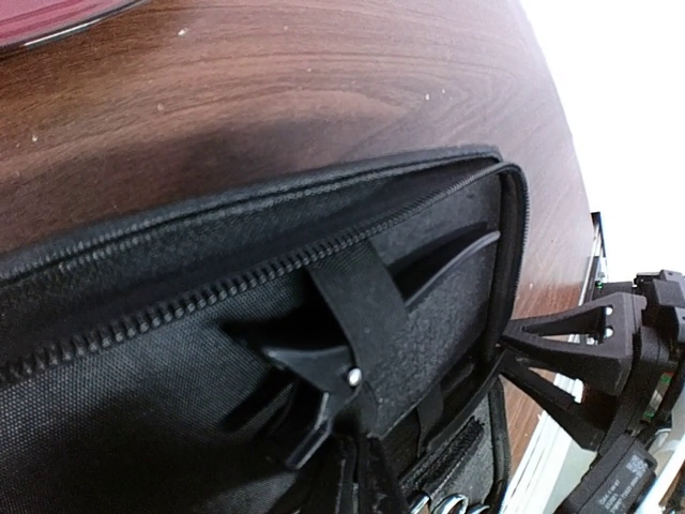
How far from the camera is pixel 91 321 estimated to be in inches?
1.88

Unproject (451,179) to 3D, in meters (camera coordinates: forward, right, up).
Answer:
(0.104, 0.030, 0.027)

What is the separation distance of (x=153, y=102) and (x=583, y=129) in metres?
0.67

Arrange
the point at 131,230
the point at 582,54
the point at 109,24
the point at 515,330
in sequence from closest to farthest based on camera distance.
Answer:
the point at 131,230 → the point at 109,24 → the point at 515,330 → the point at 582,54

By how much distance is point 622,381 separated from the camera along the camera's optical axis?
122 millimetres

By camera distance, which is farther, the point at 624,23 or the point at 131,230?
the point at 624,23

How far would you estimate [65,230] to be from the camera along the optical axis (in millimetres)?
66

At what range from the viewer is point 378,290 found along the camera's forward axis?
0.09 meters

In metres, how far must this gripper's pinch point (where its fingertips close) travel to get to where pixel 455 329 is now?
0.07

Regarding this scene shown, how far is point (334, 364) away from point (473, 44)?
27.1cm

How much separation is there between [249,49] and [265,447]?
0.402 ft

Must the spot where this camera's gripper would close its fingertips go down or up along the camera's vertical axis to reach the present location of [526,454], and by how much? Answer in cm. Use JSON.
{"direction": "down", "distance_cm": 10.3}

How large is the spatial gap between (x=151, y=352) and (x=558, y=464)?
16.77 inches

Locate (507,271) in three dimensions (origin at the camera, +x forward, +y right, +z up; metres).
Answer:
(0.154, 0.071, -0.002)

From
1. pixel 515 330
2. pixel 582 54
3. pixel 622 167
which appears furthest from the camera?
pixel 622 167

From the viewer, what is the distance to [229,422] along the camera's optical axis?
0.08m

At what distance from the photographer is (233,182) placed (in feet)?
0.33

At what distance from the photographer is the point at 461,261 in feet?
0.40

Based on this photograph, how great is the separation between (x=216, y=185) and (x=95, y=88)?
0.04 metres

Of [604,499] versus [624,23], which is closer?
[604,499]

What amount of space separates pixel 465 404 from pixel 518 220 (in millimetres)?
89

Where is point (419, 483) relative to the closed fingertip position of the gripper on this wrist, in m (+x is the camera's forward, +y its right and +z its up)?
(0.042, 0.028, -0.040)

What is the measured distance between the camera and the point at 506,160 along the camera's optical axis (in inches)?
9.70

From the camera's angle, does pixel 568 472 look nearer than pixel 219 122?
No

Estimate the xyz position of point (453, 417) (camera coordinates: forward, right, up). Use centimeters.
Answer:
(15.3, 4.7, -6.9)

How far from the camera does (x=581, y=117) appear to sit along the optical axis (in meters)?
0.51

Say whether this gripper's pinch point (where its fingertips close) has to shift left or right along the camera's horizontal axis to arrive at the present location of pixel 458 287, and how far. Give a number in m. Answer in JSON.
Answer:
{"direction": "right", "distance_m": 0.040}
